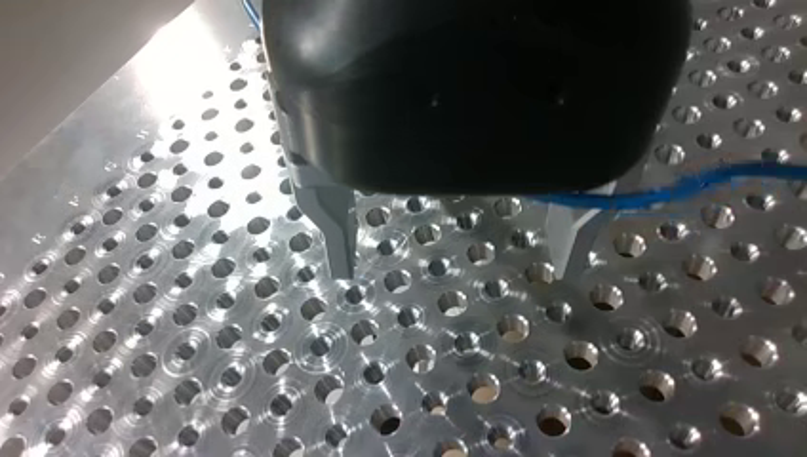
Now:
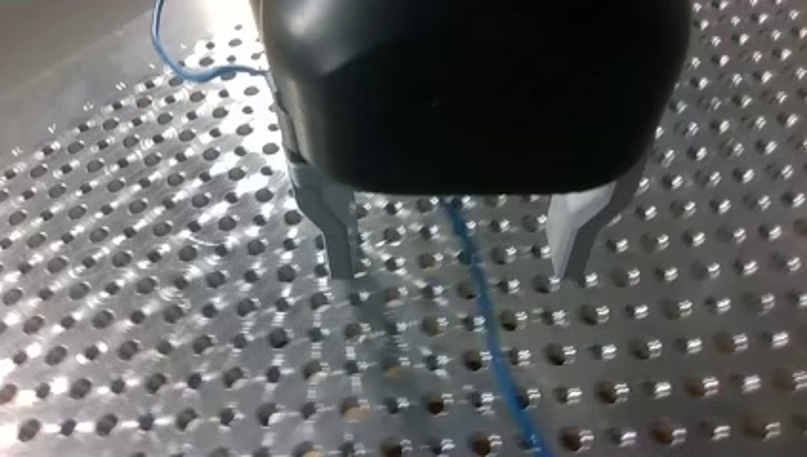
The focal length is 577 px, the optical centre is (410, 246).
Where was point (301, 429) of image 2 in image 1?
out of view
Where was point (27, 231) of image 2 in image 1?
[87, 330]
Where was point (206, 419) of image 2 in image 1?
out of view
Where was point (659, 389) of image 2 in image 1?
out of view
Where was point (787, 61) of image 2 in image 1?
out of view
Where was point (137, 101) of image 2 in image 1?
[171, 147]
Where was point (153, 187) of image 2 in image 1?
[230, 239]
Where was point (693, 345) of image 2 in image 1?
out of view
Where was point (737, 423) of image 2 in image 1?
out of view
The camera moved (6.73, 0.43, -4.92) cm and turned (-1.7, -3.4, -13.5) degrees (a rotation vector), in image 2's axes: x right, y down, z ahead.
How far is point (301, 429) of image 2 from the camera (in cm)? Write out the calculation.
Match in image 1: out of view, so can't triangulate
Estimated depth ≈ 19.4 cm
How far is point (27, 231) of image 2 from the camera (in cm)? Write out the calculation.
Match in image 1: (87, 330)
Lens distortion: small
Corrected for the turn = (87, 330) rotated by (1.7, 3.4, 13.5) degrees = (123, 239)
Shift in x = 123 - 27 = 96 px
Pixels from centre = 123 - 410 = -287 px
Depth = (focal length × move right - pixels from centre × move ahead) / shift = (577 × 6.73 - (-287) × (-4.92)) / 96 = (3883.21 - 1412.04) / 96 = 2471.17 / 96 = 25.7 cm
